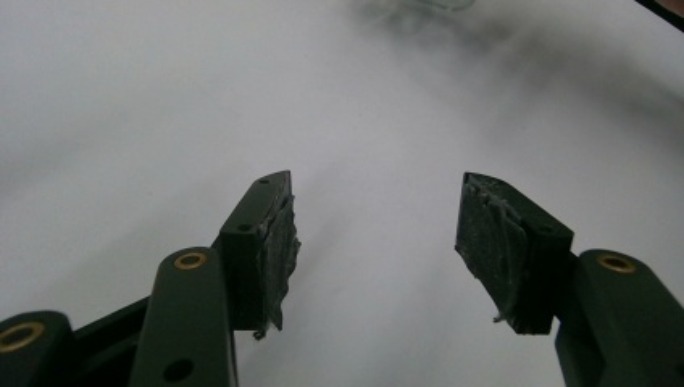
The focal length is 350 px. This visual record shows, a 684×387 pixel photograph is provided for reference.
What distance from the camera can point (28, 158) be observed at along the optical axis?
0.135 meters

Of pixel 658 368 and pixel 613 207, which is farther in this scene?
pixel 613 207

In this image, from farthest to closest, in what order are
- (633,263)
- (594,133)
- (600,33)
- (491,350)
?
1. (600,33)
2. (594,133)
3. (491,350)
4. (633,263)

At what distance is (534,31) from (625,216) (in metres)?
0.166

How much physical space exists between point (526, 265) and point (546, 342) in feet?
0.379

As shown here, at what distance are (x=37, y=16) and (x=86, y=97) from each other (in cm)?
5.3

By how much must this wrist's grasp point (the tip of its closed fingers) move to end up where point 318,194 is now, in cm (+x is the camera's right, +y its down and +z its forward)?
(-2.1, -0.2, 5.1)

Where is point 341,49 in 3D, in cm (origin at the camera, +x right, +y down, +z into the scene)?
(-0.1, -8.8, 21.3)

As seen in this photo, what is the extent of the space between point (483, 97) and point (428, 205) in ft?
0.325

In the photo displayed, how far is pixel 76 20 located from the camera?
0.171 m

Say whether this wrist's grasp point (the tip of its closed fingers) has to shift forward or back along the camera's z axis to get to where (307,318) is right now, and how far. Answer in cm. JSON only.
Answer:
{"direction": "forward", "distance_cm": 2.5}

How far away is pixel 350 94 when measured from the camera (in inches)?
7.76

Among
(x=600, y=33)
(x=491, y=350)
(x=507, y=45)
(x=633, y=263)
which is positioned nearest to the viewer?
(x=633, y=263)

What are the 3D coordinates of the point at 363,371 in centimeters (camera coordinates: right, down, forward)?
(0.8, 6.8, 13.3)

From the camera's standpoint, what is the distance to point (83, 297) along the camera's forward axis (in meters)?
0.119

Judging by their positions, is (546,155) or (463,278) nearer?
(463,278)

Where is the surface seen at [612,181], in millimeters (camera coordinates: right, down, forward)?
(175, -8, 225)

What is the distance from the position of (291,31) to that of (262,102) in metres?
0.059

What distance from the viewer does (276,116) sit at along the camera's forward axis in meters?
0.176

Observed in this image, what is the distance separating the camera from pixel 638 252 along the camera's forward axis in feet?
0.662

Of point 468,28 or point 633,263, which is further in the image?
point 468,28

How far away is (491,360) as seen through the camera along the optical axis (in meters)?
0.148

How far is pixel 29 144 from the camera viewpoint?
0.452 ft

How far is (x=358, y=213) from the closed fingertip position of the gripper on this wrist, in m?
0.052

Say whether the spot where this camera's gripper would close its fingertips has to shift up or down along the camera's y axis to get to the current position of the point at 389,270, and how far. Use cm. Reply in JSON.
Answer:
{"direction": "down", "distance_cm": 3.2}

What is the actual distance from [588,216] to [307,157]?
16.7 centimetres

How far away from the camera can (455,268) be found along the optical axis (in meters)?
0.164
